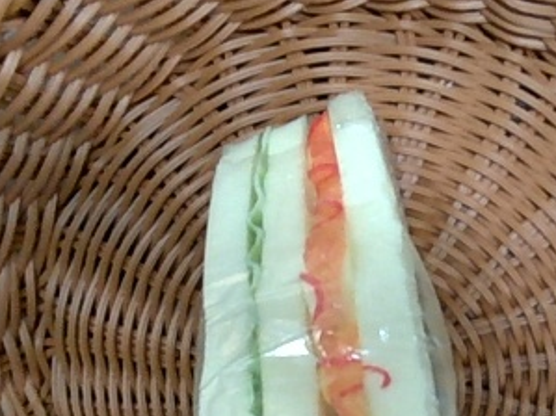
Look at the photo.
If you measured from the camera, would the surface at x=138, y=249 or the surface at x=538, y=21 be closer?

the surface at x=538, y=21

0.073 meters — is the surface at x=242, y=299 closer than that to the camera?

no

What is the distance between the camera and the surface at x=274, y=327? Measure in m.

0.157 meters

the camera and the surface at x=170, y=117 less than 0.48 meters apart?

yes

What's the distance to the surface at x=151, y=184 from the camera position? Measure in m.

0.234 meters

